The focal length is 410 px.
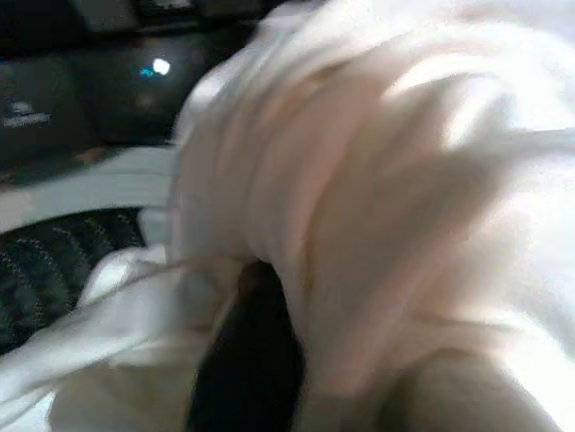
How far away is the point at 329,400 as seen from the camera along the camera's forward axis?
0.236 ft

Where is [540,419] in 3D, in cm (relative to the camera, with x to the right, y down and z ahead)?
(3.6, 2.9, 5.7)

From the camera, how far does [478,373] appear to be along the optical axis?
0.216ft

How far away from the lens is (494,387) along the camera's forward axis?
0.207 feet

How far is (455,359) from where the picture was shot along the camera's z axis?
2.77 inches

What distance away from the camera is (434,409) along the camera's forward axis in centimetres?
6.4

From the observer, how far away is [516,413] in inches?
2.28

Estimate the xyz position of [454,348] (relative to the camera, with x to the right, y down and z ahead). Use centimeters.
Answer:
(3.0, 2.4, 7.2)

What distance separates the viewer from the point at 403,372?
0.072 m

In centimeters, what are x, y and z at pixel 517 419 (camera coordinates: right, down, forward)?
(3.2, 2.9, 5.6)

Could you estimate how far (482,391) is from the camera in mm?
63

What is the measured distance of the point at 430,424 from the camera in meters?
0.062
